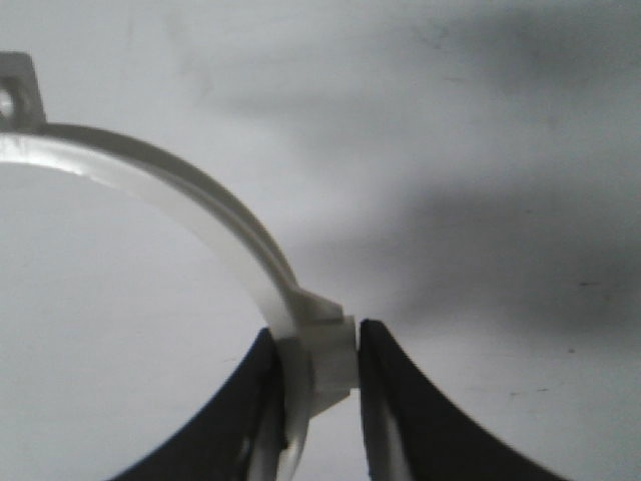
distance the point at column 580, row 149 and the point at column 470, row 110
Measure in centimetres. Just about 4.2 centimetres.
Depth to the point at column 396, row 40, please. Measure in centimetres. 18.0 centimetres from the camera.
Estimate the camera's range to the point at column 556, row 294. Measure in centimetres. Estimated at 19.6 centimetres.
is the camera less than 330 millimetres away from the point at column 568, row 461 yes
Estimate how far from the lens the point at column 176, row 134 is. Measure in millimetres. Depth: 199 millimetres.
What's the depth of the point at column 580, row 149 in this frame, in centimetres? Approximately 18.2 centimetres.
